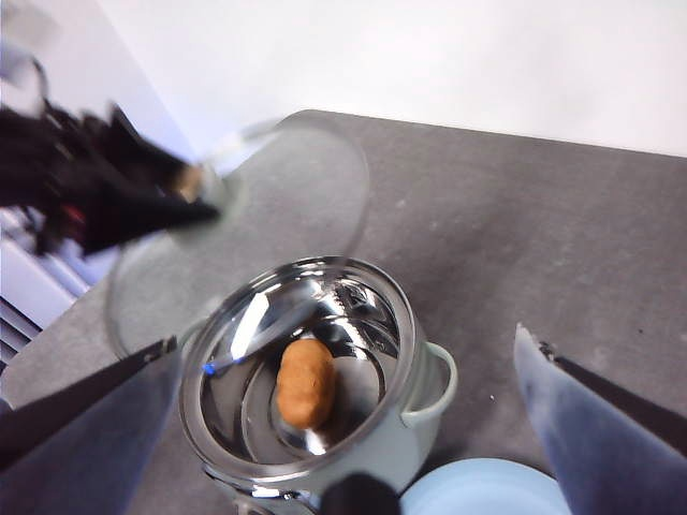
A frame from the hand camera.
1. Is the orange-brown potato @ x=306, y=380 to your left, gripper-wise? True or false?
True
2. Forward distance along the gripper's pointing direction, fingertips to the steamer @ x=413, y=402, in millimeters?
~218 mm
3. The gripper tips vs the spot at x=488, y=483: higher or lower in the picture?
Higher
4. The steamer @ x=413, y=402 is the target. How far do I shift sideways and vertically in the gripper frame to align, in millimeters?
52 mm to the right, 189 mm down
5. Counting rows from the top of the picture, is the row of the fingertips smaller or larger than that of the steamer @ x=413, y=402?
Smaller
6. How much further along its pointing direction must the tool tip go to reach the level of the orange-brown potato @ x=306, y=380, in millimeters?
~277 mm
